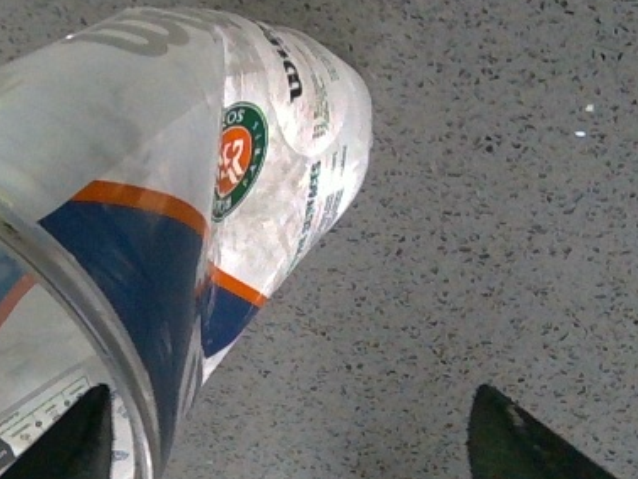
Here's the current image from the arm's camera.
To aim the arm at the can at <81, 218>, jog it 3 centimeters left and 3 centimeters up.
